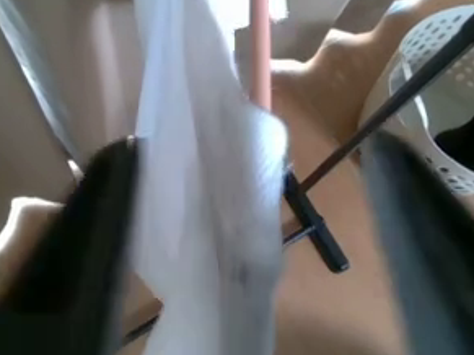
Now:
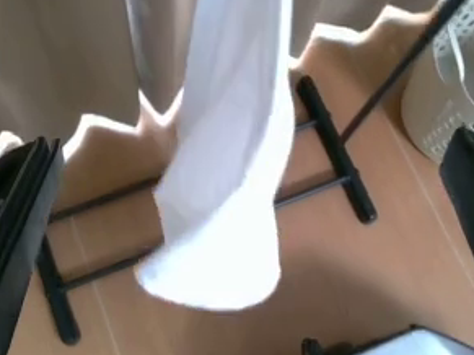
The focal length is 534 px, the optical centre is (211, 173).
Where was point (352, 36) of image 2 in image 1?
[296, 66]
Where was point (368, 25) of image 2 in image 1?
[313, 53]
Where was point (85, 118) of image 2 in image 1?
[16, 201]
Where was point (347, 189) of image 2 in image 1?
[314, 240]
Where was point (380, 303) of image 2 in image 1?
out of view
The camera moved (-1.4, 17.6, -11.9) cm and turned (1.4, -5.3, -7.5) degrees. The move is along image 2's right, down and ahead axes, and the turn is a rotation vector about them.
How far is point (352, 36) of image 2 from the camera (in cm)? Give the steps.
Match in image 1: (296, 66)
Lens distortion: small
Without the rotation = (296, 66) rotated by (-1.4, 5.3, 7.5) degrees = (360, 93)
Disparity in y = 93 - 36 = 57 px
Pixels from centre = 93 - 173 = -80 px
Depth = (focal length * move down - pixels from centre * move ahead) / disparity = (534 * 17.6 - (-80) * (-11.9)) / 57 = (9398.4 - 952) / 57 = 8446.4 / 57 = 148.2 cm
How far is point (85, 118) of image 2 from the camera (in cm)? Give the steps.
Match in image 1: (16, 201)
Lens distortion: small
Without the rotation = (16, 201) rotated by (-1.4, 5.3, 7.5) degrees = (67, 191)
Disparity in y = 191 - 118 = 73 px
Pixels from centre = 191 - 173 = 18 px
Depth = (focal length * move down - pixels from centre * move ahead) / disparity = (534 * 17.6 - 18 * (-11.9)) / 73 = (9398.4 - (-214.2)) / 73 = 9612.6 / 73 = 131.7 cm
